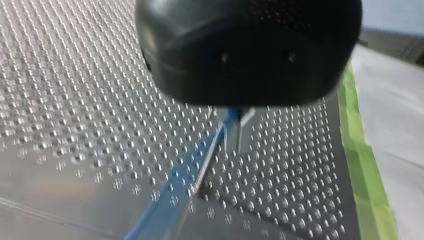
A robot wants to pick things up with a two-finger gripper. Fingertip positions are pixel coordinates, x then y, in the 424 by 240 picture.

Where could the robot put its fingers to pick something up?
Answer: [[197, 155], [218, 164]]

